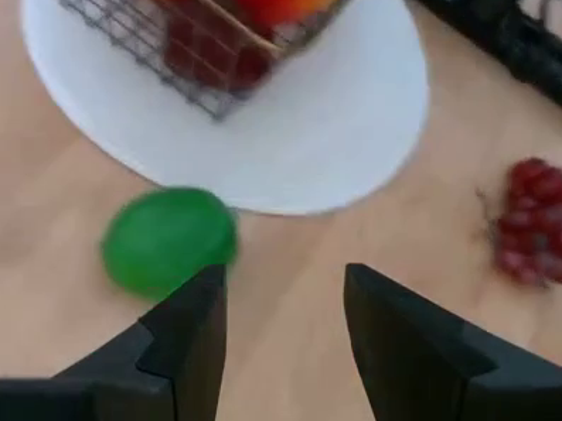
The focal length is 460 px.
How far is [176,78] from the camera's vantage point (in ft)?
1.185

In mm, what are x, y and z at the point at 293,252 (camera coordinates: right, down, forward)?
(9, 31, 345)

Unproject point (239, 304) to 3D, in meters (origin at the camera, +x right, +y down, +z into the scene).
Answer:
(-0.029, 0.065, 0.315)

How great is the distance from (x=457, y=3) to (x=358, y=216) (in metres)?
0.284

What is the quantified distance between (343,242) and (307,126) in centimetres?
10.3

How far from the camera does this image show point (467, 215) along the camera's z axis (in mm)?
419

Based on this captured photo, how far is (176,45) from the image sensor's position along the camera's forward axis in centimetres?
32.8

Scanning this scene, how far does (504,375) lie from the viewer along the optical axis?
6.0cm

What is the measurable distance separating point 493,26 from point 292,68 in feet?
0.815

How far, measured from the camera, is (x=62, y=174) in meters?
0.303

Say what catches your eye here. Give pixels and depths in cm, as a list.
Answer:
- plate (323, 116): 39.9 cm
- lime (167, 239): 25.5 cm

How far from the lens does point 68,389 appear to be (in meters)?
0.034

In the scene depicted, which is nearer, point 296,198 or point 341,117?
point 296,198

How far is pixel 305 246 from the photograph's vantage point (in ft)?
1.148

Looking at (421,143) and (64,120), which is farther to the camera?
(421,143)

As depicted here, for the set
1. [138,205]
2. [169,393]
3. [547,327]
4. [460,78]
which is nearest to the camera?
[169,393]

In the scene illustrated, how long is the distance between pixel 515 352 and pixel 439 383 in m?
0.012

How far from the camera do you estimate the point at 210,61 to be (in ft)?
1.089
